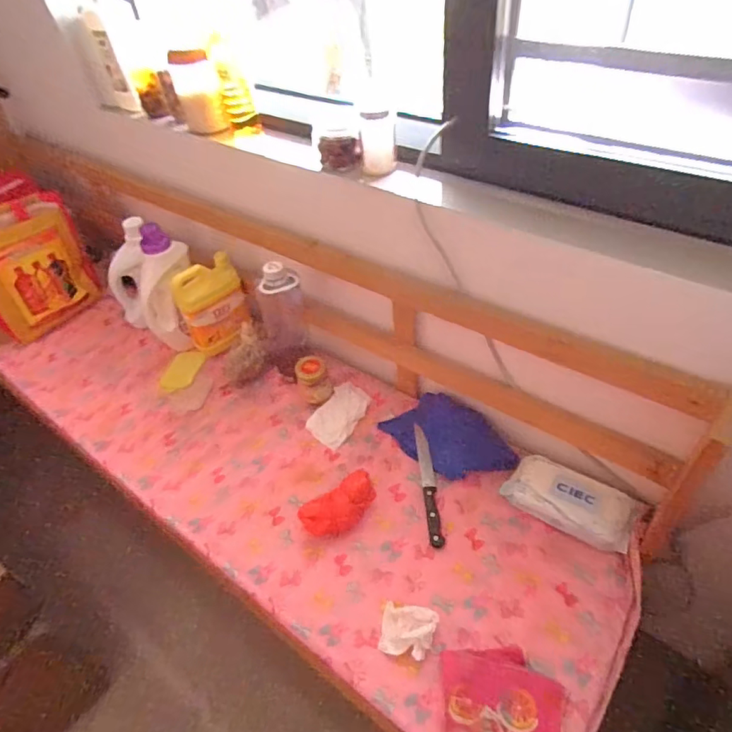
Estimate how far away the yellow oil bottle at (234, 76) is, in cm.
98.5
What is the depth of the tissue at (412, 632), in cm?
73.7
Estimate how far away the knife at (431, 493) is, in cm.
90.8
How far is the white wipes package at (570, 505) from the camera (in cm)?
83.3
